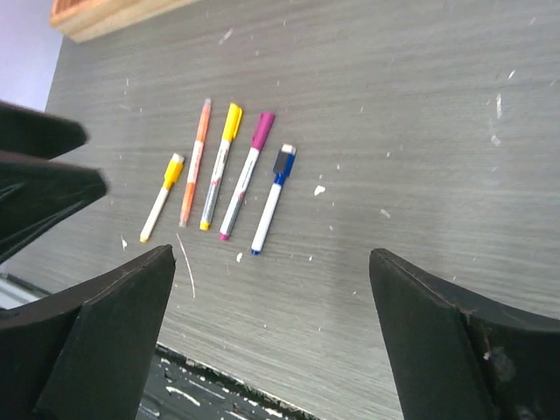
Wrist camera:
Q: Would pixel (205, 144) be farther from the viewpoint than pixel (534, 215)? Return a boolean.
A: true
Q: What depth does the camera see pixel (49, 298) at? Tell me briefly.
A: Roughly 0.090 meters.
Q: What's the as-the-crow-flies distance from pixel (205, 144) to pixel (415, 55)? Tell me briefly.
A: Straight line: 0.237 meters.
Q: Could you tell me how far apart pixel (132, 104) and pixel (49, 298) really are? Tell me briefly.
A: That's roughly 0.466 meters.
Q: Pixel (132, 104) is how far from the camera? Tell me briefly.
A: The depth is 0.494 meters.
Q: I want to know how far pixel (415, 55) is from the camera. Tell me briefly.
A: Pixel (415, 55) sits about 0.292 meters away.
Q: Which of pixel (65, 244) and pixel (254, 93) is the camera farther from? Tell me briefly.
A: Pixel (65, 244).
